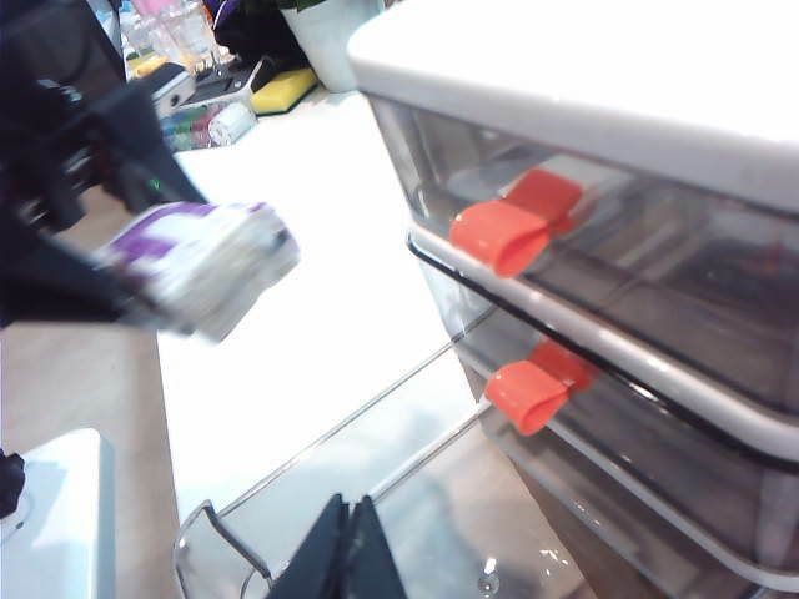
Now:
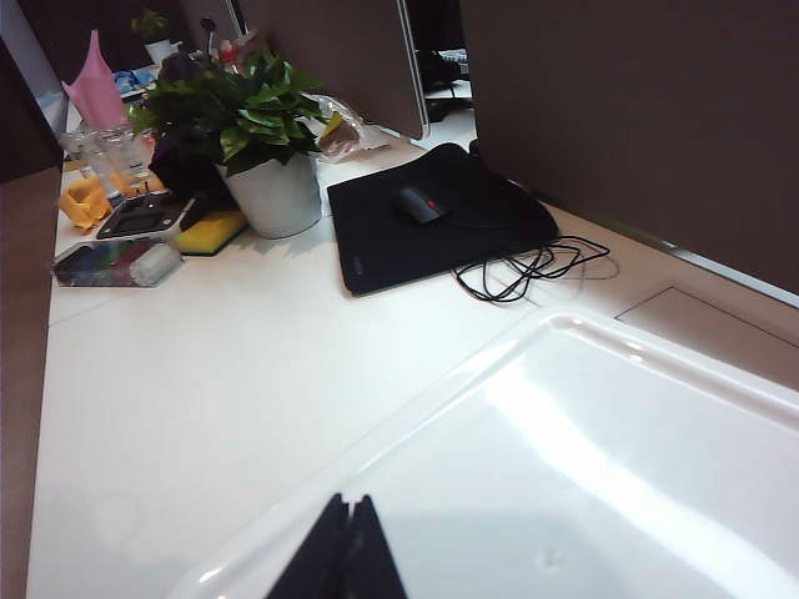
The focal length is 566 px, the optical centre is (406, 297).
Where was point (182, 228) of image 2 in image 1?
[254, 89]
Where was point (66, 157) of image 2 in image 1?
[129, 57]
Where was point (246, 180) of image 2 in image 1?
[316, 20]
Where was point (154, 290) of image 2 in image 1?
[234, 145]
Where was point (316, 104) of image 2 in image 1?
out of view
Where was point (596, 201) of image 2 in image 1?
out of view
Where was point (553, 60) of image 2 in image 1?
out of view
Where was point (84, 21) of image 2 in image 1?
out of view
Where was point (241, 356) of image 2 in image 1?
[329, 185]
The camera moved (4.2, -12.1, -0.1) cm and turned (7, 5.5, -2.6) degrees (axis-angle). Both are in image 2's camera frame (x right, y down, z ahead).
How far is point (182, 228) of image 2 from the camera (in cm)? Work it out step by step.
Match in image 1: (254, 89)
Lens distortion: small
With the camera's turn undone = (254, 89) rotated by (-7, -5.5, 2.6) degrees = (209, 152)
Parallax in y = 152 - 228 = -76 px
Pixels from centre = 152 - 297 = -145 px
Depth = (focal length * move down - pixels from centre * move ahead) / parallax = (566 * (-12.1) - (-145) * (-0.1)) / (-76) = (-6848.6 - 14.5) / (-76) = -6863.1 / (-76) = 90.3 cm
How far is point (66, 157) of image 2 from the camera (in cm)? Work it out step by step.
Match in image 1: (129, 57)
Lens distortion: small
With the camera's turn undone = (129, 57) rotated by (-7, -5.5, 2.6) degrees = (83, 112)
Parallax in y = 112 - 157 = -45 px
Pixels from centre = 112 - 297 = -185 px
Depth = (focal length * move down - pixels from centre * move ahead) / parallax = (566 * (-12.1) - (-185) * (-0.1)) / (-45) = (-6848.6 - 18.5) / (-45) = -6867.1 / (-45) = 152.6 cm
